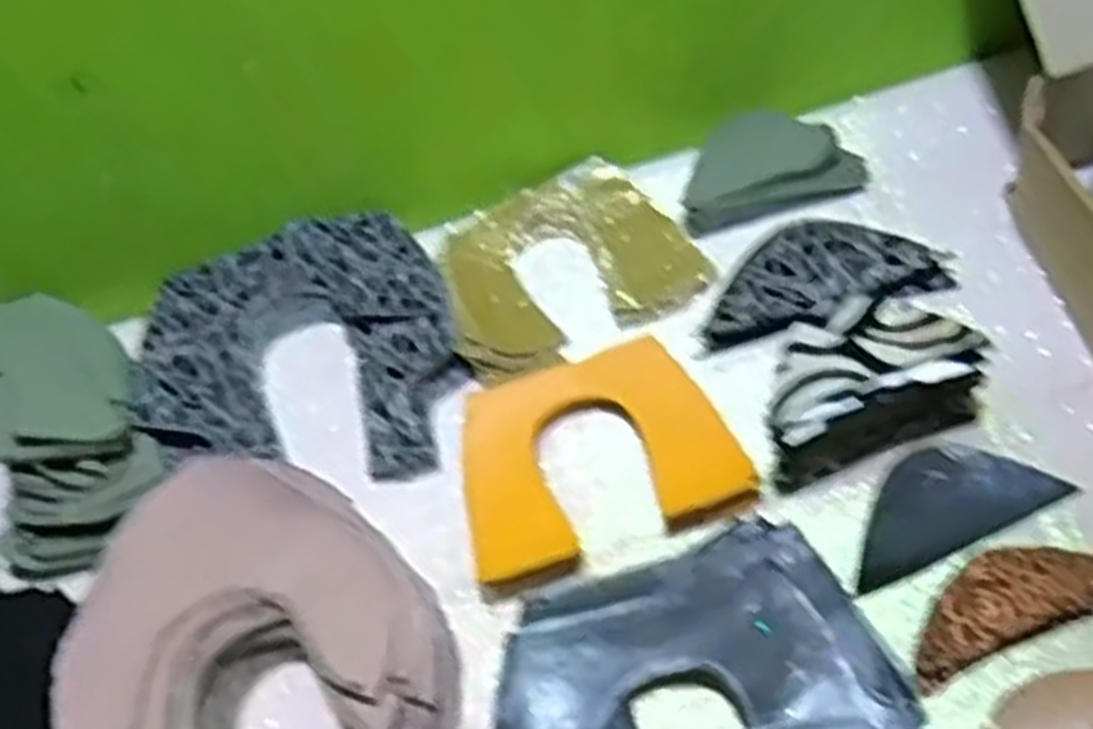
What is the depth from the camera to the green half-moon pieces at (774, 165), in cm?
75.9
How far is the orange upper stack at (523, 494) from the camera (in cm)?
64.6
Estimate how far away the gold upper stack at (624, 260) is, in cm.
73.0
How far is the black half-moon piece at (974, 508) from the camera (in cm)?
62.7
